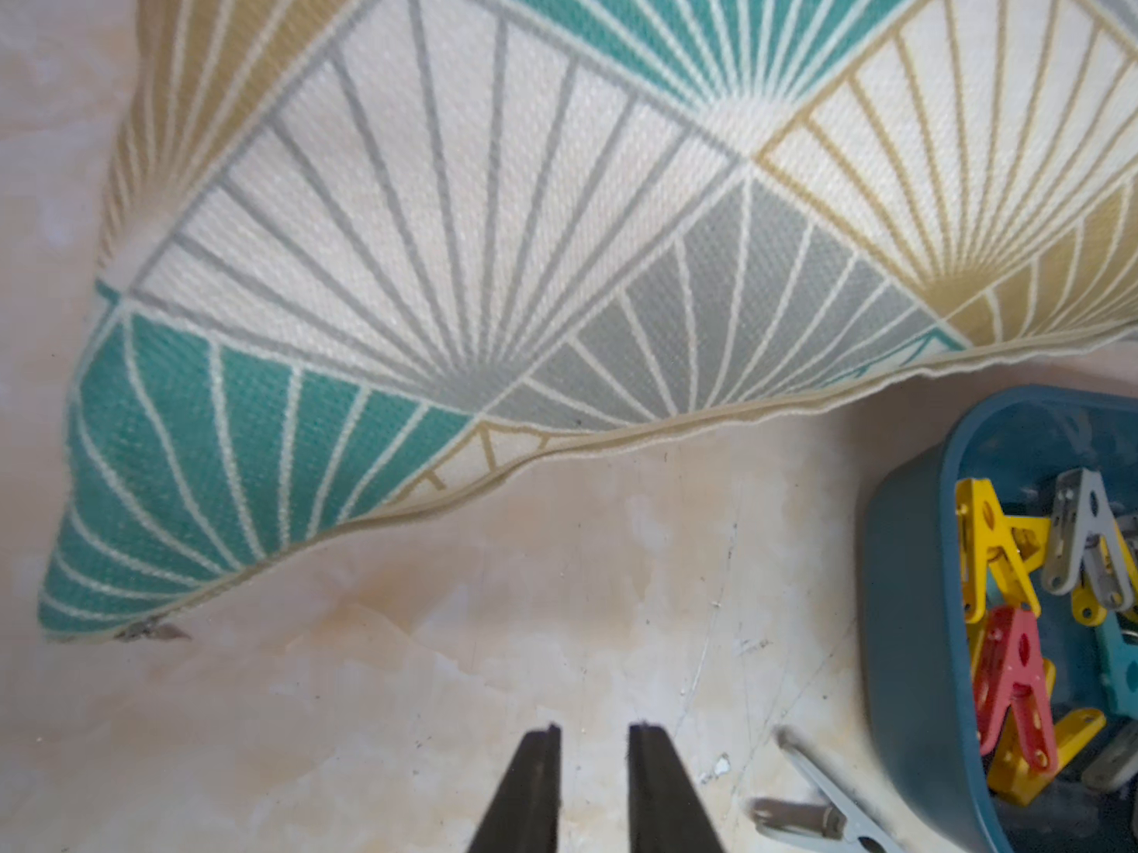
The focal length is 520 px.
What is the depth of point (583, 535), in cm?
22.0
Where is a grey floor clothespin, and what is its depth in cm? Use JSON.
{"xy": [1081, 505], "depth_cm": 22.5}
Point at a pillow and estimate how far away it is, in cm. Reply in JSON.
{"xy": [482, 234], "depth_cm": 10.2}
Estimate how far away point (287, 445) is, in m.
0.109
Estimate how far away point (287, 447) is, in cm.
10.9
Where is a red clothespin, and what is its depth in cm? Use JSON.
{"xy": [1009, 676], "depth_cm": 20.2}
